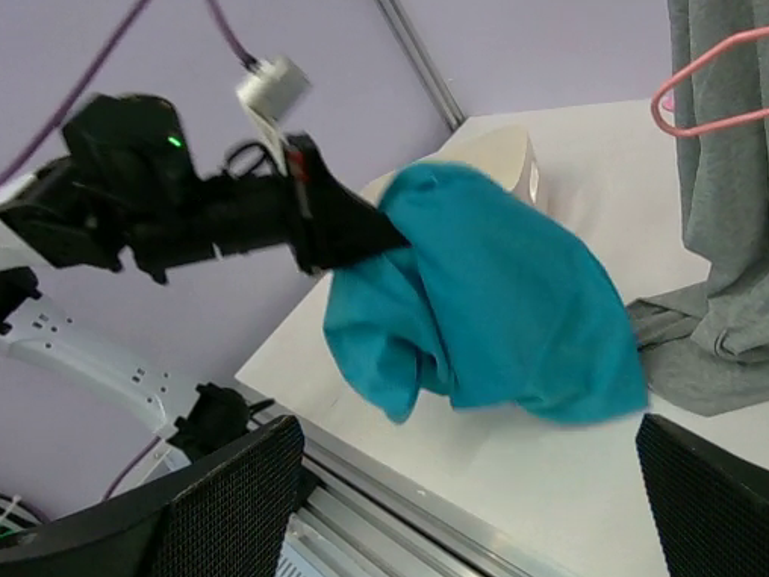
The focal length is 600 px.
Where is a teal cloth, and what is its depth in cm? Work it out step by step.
Pixel: (494, 311)
Edge pixels: (331, 292), (617, 294)
Size in pixels = √((617 − 331)² + (294 − 292)²) = 286 px
Physical size ≈ 26.3 cm
Depth = focal length × physical size / size in pixels = 600 × 26.3 / 286 = 55.2 cm
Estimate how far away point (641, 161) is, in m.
0.834
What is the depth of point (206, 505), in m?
0.098
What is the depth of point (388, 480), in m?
0.671
